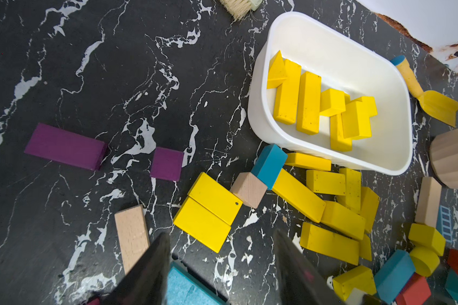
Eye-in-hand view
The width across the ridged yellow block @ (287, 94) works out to 34 mm.
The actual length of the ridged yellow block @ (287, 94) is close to 93 mm.
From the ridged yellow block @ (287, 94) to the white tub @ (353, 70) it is 126 mm.
